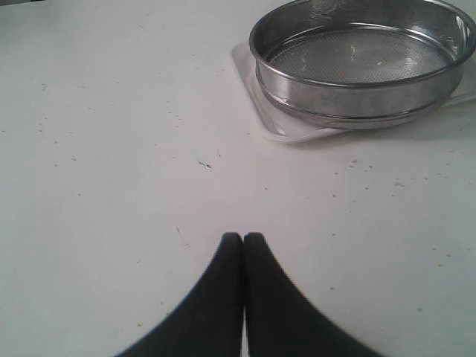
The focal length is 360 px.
If you had to nudge the sieve @ <343, 63> out of the gripper's reach, which direction, right or left, in the camera frame would you nudge it? right
To tap the sieve @ <343, 63> on the edge nearest to the gripper, which edge should the gripper aim for, left or right as seen by the camera? left
